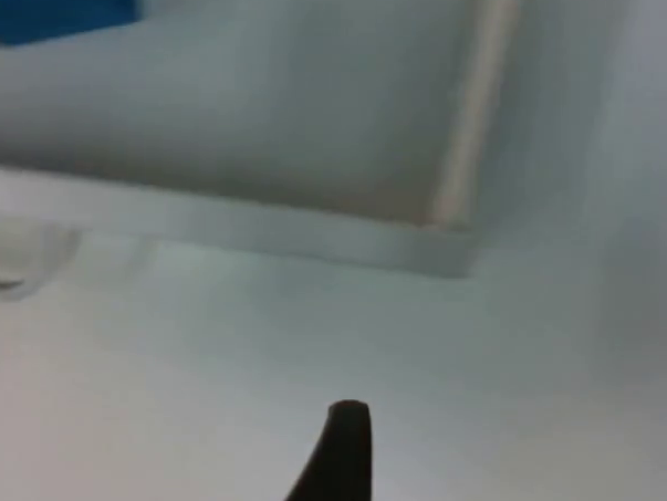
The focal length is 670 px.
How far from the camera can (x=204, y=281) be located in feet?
0.793

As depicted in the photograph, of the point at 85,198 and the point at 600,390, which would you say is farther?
the point at 600,390

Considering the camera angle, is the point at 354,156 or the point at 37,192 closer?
the point at 37,192

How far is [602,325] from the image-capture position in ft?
0.782

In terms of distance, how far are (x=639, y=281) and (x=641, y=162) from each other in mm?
42

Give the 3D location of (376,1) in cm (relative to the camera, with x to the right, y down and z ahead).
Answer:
(1.5, -8.8, 24.3)

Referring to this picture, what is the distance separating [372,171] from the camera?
0.241m

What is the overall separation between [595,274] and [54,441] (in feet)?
0.659

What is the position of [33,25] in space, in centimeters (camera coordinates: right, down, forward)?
(-9.8, -7.3, 22.5)

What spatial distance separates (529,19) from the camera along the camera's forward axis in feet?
0.792

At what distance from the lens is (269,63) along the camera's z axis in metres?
0.243

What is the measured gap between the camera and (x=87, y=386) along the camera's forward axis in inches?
9.52

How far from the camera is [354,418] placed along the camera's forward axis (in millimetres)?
107

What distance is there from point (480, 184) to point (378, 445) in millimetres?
100

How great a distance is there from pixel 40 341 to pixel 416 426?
13.7 centimetres

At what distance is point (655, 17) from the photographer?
0.240m

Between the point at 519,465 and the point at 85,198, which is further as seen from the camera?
the point at 519,465

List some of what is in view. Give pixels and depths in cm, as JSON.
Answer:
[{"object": "blue block", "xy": [59, 8], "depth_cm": 21.3}, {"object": "drawer", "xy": [264, 232], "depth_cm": 18.2}]
